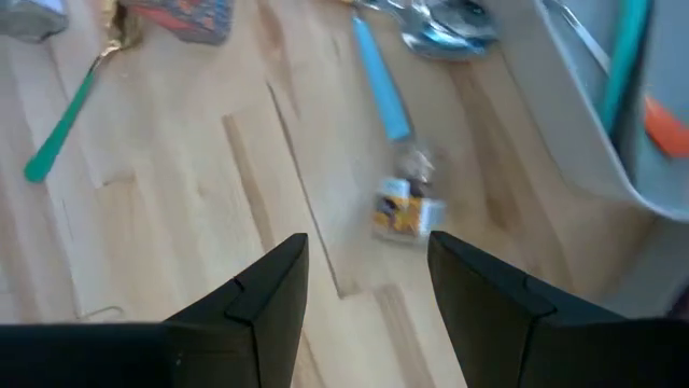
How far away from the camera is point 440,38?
0.696ft

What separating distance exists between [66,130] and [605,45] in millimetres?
403

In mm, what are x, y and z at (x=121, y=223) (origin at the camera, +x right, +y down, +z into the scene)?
(-182, 26, 286)

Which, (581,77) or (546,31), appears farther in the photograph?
(581,77)

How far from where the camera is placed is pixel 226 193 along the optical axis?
0.265 metres

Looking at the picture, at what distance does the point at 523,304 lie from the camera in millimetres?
63

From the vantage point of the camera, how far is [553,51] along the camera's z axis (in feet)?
0.493

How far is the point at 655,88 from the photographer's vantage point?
20.1 centimetres

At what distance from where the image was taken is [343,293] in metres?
0.245

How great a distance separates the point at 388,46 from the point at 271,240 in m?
0.159

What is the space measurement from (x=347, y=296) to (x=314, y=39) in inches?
7.20

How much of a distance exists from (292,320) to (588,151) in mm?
153

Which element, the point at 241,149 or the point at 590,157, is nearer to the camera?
the point at 590,157

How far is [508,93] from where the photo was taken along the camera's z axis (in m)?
0.221

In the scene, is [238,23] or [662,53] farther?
[238,23]

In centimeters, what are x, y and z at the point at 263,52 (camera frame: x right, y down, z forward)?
(-5.9, -10.3, 25.8)

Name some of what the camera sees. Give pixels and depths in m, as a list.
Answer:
- small jar (407,211): 0.195 m
- blue-handled spoon (379,80): 0.229 m

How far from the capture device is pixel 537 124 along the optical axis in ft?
0.700
